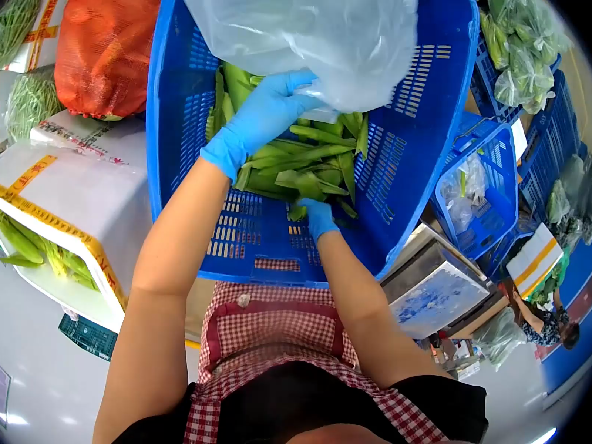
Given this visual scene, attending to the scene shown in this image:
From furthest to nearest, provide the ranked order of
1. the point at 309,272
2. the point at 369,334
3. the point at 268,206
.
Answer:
the point at 268,206
the point at 309,272
the point at 369,334

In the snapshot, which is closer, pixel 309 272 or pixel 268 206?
pixel 309 272

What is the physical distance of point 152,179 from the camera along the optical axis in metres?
0.278

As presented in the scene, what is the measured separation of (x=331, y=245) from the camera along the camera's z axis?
427 mm

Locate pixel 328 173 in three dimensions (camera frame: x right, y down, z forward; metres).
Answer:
(0.089, -0.128, 0.596)

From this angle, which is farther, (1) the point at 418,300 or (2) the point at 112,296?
(1) the point at 418,300

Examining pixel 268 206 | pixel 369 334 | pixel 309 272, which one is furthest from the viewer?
pixel 268 206

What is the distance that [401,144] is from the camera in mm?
422

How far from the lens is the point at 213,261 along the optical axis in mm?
435

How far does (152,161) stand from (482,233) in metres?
1.557

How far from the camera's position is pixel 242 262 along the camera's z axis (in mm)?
452

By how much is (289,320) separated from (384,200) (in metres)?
0.334

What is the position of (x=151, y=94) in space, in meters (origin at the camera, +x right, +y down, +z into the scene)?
(-0.179, -0.162, 0.211)

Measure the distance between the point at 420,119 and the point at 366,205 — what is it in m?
0.246

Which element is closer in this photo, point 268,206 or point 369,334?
point 369,334

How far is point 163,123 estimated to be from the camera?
0.252 m

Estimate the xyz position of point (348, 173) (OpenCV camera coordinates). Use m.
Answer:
(0.143, -0.130, 0.590)

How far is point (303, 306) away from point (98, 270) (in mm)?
418

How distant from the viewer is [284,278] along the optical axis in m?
0.448

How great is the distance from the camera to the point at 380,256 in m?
0.455

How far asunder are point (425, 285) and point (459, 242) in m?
0.789

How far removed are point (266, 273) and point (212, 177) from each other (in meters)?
0.275

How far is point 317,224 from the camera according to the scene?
469 millimetres
